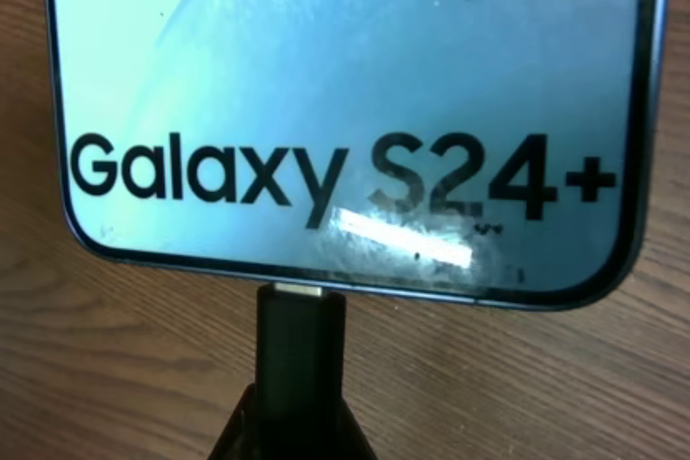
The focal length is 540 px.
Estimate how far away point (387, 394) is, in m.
0.257
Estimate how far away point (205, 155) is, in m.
0.069
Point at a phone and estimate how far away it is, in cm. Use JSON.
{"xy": [355, 85], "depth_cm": 6.3}
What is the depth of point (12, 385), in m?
0.319
